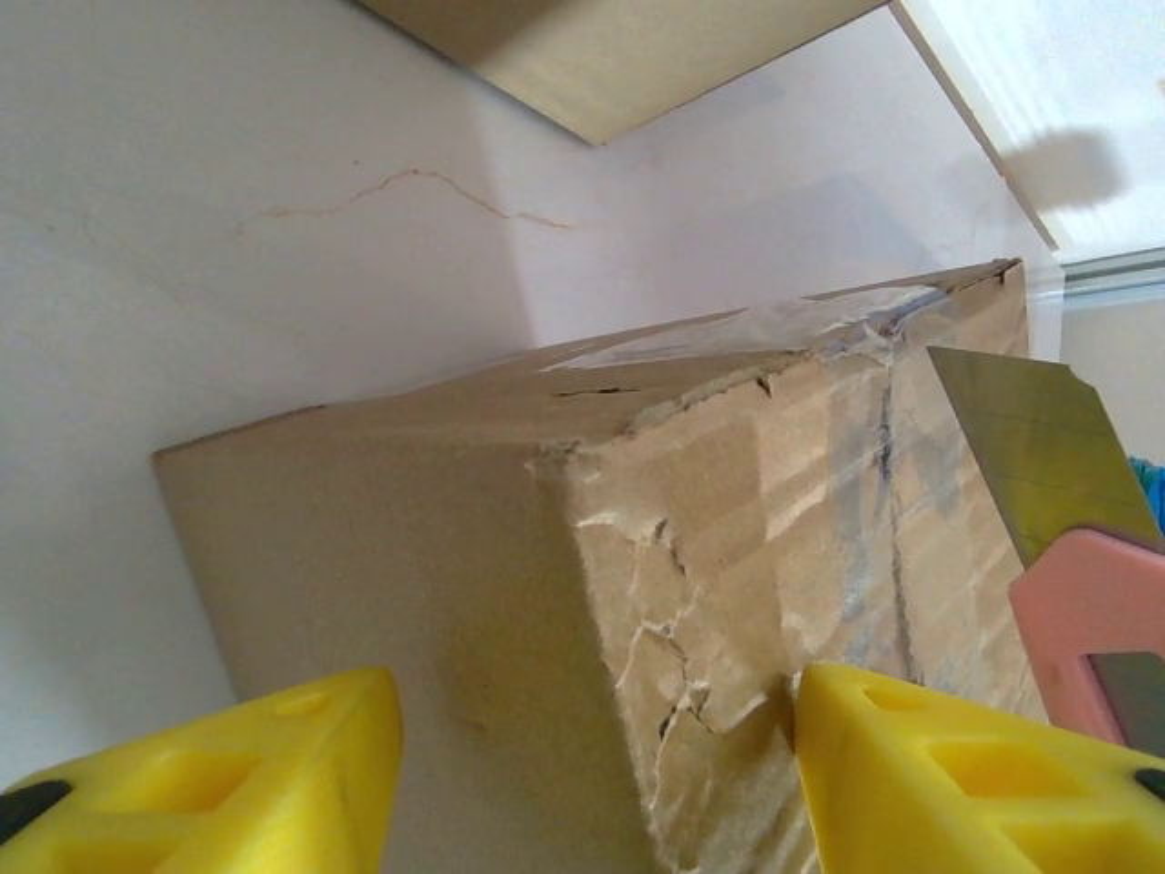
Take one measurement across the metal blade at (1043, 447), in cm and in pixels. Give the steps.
Real size ≈ 2.0 cm
Edge pixels: (983, 475), (1107, 419)
Size in the image = √((1107 − 983)² + (475 − 419)²) = 136 px
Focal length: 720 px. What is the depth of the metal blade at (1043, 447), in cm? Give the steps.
Distance from the camera = focal length × real size ÷ size in the image = 720 × 2.0 ÷ 136 = 10.6 cm
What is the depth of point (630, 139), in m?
0.306
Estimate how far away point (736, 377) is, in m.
0.084
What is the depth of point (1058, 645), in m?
0.101
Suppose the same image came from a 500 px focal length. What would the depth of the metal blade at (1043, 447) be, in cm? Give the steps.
Distance from the camera = focal length × real size ÷ size in the image = 500 × 2.0 ÷ 136 = 7.4 cm
